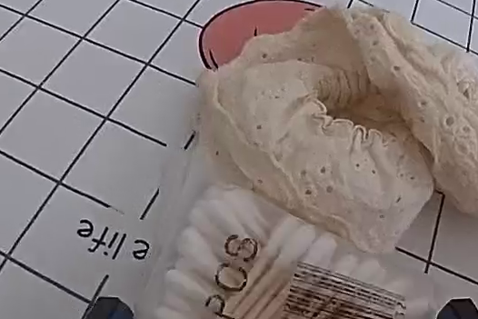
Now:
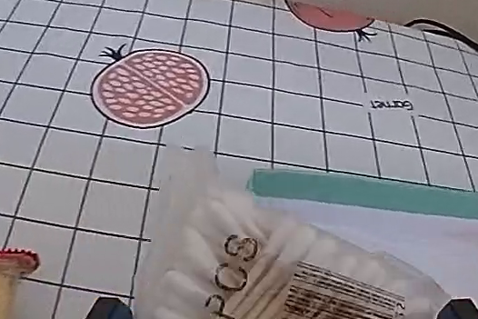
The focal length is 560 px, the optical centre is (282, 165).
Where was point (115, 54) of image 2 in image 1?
out of view
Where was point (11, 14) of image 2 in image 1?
out of view
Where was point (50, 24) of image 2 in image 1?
out of view
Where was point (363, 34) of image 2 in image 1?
out of view
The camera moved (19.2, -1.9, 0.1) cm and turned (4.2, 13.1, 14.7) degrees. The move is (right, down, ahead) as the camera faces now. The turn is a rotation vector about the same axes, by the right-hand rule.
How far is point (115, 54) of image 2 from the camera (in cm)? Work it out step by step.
In image 1: out of view, so can't triangulate
Depth ≈ 31.9 cm
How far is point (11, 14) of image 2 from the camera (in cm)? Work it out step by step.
In image 1: out of view, so can't triangulate
Depth ≈ 32.7 cm
